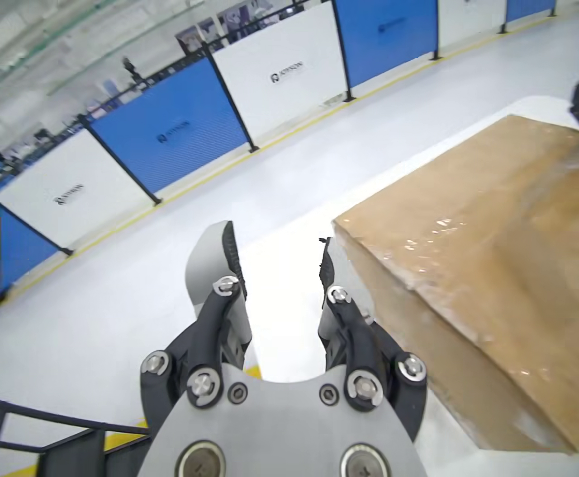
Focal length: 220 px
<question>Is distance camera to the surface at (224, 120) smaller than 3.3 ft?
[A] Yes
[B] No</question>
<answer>B</answer>
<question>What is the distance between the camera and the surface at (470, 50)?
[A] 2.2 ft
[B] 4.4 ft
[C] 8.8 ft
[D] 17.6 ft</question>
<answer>C</answer>
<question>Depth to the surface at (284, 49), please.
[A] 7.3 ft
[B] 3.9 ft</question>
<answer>A</answer>
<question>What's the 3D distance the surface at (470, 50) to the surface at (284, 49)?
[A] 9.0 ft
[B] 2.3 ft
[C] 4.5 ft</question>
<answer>A</answer>
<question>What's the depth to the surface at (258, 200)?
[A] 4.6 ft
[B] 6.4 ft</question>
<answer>B</answer>
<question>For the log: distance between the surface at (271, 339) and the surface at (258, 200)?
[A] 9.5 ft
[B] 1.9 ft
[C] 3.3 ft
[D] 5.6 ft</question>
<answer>D</answer>
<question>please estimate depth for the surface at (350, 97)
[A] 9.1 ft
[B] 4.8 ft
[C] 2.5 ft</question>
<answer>A</answer>
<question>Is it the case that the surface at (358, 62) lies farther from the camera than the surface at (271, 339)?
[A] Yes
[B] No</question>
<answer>A</answer>
